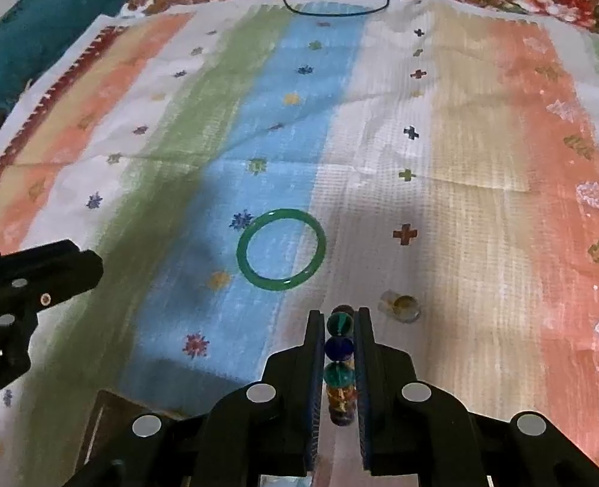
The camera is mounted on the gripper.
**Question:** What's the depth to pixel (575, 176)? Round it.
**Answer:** ~11 inches.

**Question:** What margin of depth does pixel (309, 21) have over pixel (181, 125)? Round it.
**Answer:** ~4 inches.

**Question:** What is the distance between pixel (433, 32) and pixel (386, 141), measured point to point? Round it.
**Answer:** ~10 inches.

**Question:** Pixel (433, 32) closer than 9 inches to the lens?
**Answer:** No.

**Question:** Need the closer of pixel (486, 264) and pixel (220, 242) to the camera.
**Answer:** Pixel (486, 264).

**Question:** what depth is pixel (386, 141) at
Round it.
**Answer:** ~13 inches.

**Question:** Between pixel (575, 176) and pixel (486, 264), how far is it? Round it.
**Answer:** ~6 inches.

